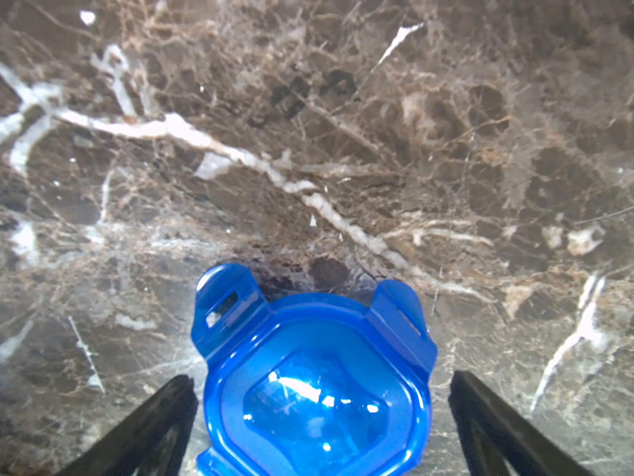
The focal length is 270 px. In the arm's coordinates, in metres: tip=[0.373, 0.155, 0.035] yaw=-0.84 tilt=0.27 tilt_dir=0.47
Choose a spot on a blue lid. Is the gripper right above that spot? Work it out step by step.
Blue lid: at (319, 404)
Spot straight below the gripper: (323, 388)
Error right in the image ~ -0.001 m
Error up in the image ~ -0.004 m
Image right, in the arm's axes = (cos(yaw), sin(yaw)) = (cos(-0.84), sin(-0.84)) = (0.667, -0.745)
Image up, in the arm's axes = (-sin(yaw), cos(yaw)) = (0.745, 0.667)
Move = error right * image right + error up * image up = -0.001 * (0.667, -0.745) + (-0.004) * (0.745, 0.667) = (-0.004, -0.002) m
New position = tip + move = (0.373, 0.155) + (-0.004, -0.002) = (0.369, 0.153) m
Distance to move = sqrt((-0.004)**2 + (-0.002)**2) = 0.004 m
Lined up (within 0.02 m)? 0.004 < 0.02, so yes
